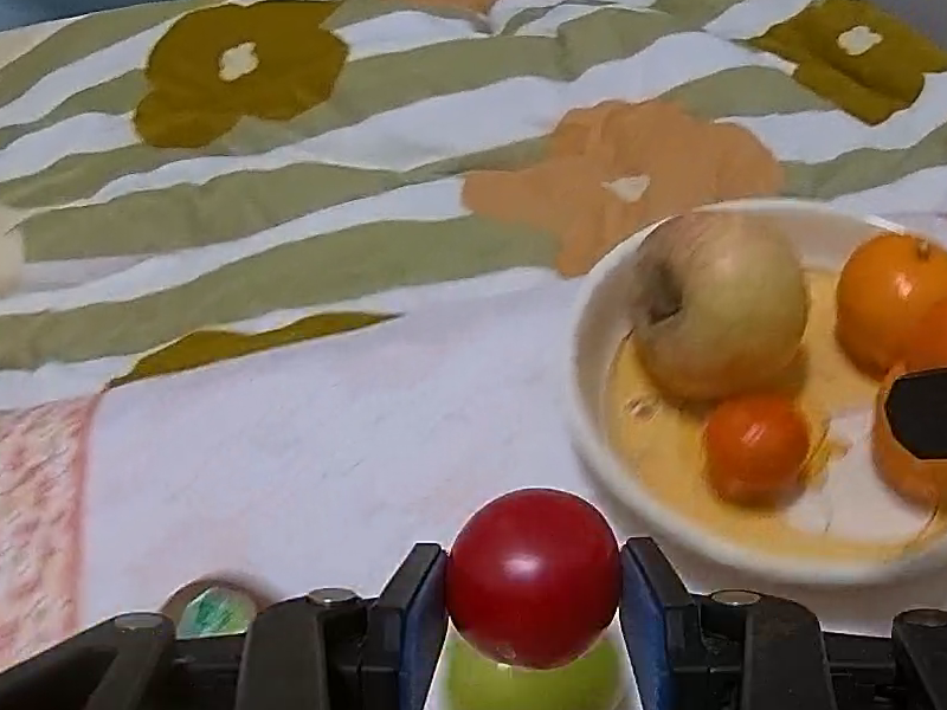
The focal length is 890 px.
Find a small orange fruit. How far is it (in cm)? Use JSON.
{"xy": [755, 444], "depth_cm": 30.2}
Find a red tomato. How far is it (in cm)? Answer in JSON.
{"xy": [534, 575], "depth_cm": 13.9}
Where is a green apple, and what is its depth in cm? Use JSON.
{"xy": [534, 707], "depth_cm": 23.7}
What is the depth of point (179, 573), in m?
0.32
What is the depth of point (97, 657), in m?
0.09
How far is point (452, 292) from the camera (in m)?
0.69
